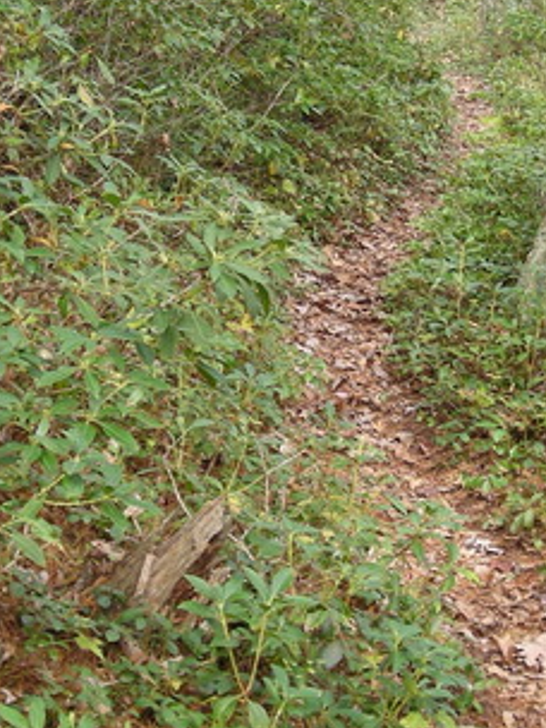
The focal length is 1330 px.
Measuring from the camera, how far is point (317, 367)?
22.9ft

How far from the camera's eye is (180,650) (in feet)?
15.2

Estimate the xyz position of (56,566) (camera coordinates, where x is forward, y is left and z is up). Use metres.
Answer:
(4.77, 0.76, -0.71)

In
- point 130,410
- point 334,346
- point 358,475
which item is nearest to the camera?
point 130,410

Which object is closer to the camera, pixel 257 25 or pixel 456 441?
pixel 456 441

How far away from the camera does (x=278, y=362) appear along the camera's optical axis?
21.1 feet

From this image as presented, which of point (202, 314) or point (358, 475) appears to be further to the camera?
point (358, 475)

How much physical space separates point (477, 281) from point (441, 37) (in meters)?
7.68

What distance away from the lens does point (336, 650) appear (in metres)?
4.53

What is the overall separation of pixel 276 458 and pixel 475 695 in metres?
1.25

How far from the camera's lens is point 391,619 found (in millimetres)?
4975

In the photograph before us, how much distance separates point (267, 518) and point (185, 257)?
113 centimetres

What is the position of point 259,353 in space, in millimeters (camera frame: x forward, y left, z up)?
(6513, 62, 55)

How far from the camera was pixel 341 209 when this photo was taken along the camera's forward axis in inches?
379

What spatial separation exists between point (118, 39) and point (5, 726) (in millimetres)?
4708

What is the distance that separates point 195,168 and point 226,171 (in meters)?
2.92

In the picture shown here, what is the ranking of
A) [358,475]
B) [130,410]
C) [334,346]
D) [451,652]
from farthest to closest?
[334,346] → [358,475] → [451,652] → [130,410]

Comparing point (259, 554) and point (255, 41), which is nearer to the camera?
point (259, 554)

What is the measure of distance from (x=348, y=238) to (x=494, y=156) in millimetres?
1204

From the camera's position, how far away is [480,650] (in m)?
5.66

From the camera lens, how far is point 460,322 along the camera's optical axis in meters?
7.84

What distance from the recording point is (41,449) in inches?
151

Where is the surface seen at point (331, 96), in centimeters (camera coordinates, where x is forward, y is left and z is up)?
(973, -43, 198)
